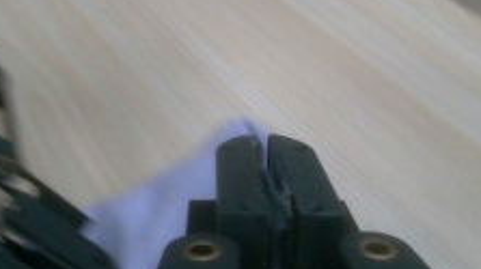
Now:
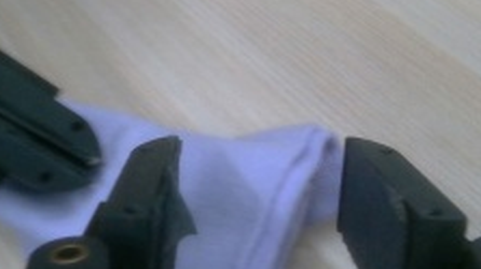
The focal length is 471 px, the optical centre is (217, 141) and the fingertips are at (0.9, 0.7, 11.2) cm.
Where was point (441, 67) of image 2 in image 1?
[440, 134]
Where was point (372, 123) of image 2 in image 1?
[375, 181]
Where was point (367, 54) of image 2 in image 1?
[374, 120]
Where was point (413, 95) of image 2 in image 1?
[413, 157]
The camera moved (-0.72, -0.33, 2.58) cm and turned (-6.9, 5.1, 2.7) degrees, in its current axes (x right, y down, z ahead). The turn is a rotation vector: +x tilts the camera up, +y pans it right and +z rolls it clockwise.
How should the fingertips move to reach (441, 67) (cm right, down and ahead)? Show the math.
Match in image 1: (440, 134)
Lens distortion: small
With the camera's turn undone = (440, 134) rotated by (6.9, -5.1, -2.7) degrees = (391, 69)
Shift in x = 391 - 441 = -50 px
Pixels from centre = 391 - 217 = 174 px
Depth = (focal length * move right - pixels from centre * move ahead) / shift = (471 * (-0.72) - 174 * 2.58) / (-50) = (-339.12 - 448.92) / (-50) = -788.04 / (-50) = 15.8 cm
Right of the camera = (x - centre x) * depth / focal length = (441 - 217) * 15.8 / 471 = 7.5 cm
Down from the camera = (y - centre y) * depth / focal length = (67 - 141) * 15.8 / 471 = -2.5 cm
Offset = (right, down, depth) - fingertips = (7.5, -2.5, 15.8) - (0.9, 0.7, 11.2) = (6.6, -3.2, 4.6) cm
Between the fingers? no
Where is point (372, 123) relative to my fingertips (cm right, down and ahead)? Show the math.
Match in image 1: (375, 181)
Lens distortion: small
With the camera's turn undone = (375, 181) rotated by (6.9, -5.1, -2.7) degrees = (330, 118)
Shift in x = 330 - 372 = -42 px
Pixels from centre = 330 - 217 = 113 px
Depth = (focal length * move right - pixels from centre * move ahead) / shift = (471 * (-0.72) - 113 * 2.58) / (-42) = (-339.12 - 291.54) / (-42) = -630.66 / (-42) = 15.0 cm
Right of the camera = (x - centre x) * depth / focal length = (372 - 217) * 15.0 / 471 = 4.9 cm
Down from the camera = (y - centre y) * depth / focal length = (123 - 141) * 15.0 / 471 = -0.6 cm
Offset = (right, down, depth) - fingertips = (4.9, -0.6, 15.0) - (0.9, 0.7, 11.2) = (4.0, -1.3, 3.8) cm
Between the fingers? no
